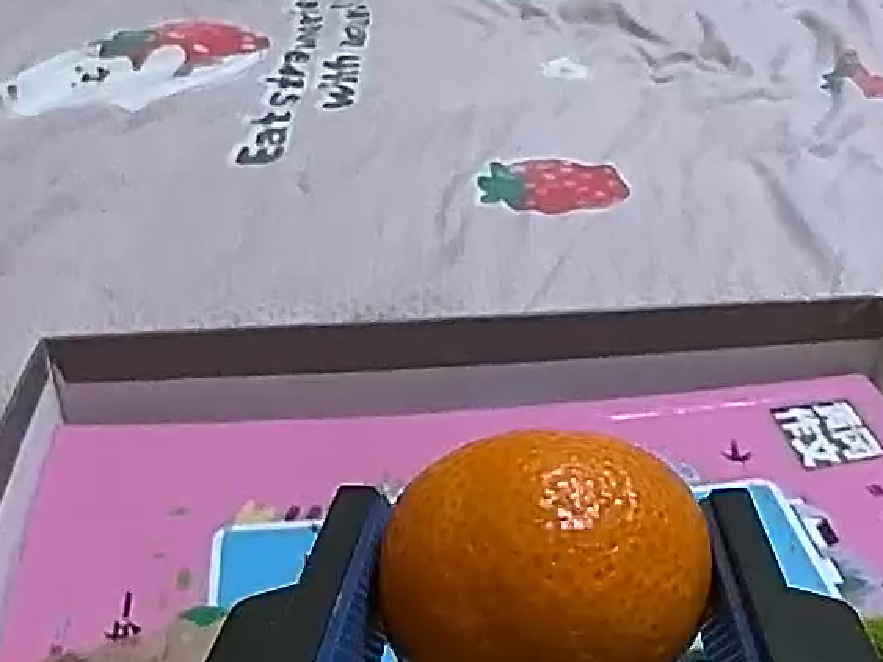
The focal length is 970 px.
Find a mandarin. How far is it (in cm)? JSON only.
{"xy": [546, 563], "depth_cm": 9.4}
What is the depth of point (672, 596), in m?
0.098
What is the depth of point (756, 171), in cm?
50.5
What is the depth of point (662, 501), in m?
0.104
